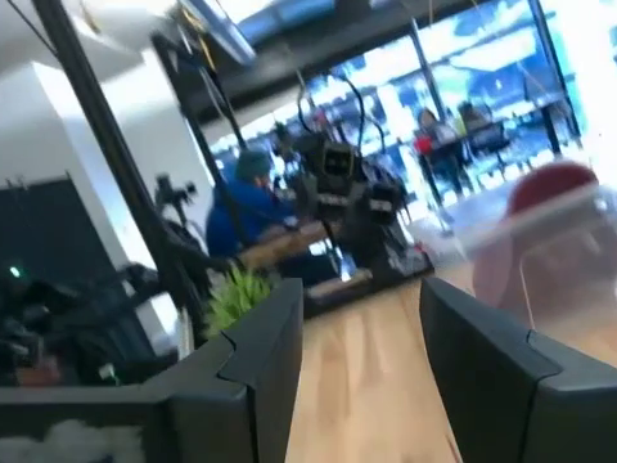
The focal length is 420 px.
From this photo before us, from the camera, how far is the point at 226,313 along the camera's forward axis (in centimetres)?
61.3

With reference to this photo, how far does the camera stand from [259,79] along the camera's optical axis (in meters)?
4.345

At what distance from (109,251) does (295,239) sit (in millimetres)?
2253

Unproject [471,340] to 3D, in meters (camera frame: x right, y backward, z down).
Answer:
(0.030, -0.076, 0.020)

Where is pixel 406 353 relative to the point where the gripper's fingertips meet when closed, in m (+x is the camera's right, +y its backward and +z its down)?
(0.110, -0.420, 0.137)

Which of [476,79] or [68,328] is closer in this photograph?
[68,328]

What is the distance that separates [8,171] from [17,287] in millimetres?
3173

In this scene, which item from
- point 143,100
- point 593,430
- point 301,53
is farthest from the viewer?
point 301,53

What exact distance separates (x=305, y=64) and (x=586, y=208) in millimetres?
4301

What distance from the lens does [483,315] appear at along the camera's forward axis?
8.0 cm

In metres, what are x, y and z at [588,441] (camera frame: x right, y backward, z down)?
(0.033, -0.047, 0.025)

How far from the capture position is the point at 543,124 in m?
4.345

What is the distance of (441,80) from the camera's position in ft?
14.132

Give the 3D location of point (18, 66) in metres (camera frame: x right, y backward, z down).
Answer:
(-2.154, -3.202, -1.231)

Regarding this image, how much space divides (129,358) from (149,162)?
2.925 meters

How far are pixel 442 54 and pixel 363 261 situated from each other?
4198mm

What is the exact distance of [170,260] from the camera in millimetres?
796

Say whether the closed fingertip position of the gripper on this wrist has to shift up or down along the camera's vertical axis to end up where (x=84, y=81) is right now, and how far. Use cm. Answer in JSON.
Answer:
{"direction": "up", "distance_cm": 27.6}

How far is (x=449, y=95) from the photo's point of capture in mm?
4323

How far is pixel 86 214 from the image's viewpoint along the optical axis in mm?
3473

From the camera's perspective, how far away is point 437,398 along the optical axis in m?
0.422

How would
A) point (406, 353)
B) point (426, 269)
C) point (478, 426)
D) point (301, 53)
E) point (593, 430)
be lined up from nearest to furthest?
point (593, 430), point (478, 426), point (406, 353), point (426, 269), point (301, 53)

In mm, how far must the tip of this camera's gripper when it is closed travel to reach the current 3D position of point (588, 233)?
378

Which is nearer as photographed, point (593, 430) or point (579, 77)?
point (593, 430)

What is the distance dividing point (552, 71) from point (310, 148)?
471.9 cm

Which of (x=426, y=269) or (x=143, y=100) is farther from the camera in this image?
(x=143, y=100)

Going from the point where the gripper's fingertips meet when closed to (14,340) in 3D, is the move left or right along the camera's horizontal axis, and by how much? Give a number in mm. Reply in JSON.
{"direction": "left", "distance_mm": 490}
